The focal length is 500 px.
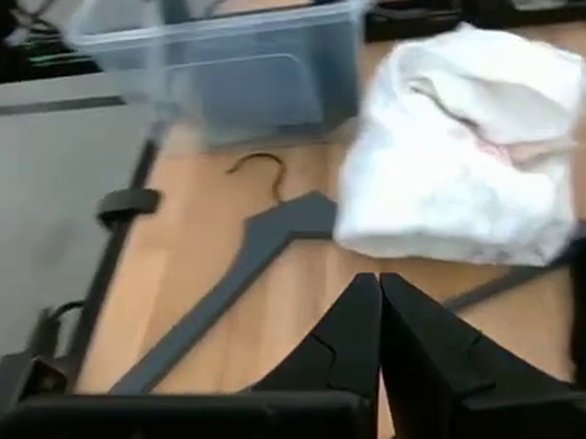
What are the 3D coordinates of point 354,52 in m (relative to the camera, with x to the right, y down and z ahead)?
(0.051, -0.139, 0.404)

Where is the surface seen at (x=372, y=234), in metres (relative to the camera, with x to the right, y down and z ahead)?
(0.058, 0.011, 0.353)

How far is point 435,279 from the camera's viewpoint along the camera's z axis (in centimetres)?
37.6

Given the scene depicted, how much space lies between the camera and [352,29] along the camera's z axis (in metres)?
0.378

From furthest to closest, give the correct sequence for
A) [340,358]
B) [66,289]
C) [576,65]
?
[66,289] > [576,65] > [340,358]

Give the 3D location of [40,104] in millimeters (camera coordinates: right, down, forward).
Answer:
(-1223, -560, 2456)

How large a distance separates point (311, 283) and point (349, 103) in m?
0.178

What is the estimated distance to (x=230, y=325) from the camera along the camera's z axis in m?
0.388

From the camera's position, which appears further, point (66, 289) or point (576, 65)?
point (66, 289)

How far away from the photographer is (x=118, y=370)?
38.3cm

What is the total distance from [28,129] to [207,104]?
2.260 metres

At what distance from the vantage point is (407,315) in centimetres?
8.1

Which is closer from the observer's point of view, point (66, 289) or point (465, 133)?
point (465, 133)

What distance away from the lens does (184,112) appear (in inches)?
18.89

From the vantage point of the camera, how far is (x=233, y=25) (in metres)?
0.379

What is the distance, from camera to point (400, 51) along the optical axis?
40.1 cm

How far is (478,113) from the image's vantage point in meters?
0.377

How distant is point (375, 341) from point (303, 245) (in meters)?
0.350

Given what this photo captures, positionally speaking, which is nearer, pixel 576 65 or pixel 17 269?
pixel 576 65

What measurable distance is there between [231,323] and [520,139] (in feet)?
0.875

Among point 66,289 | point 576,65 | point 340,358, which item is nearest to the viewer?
point 340,358

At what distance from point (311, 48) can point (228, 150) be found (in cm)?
16.1

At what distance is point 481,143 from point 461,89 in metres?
0.049
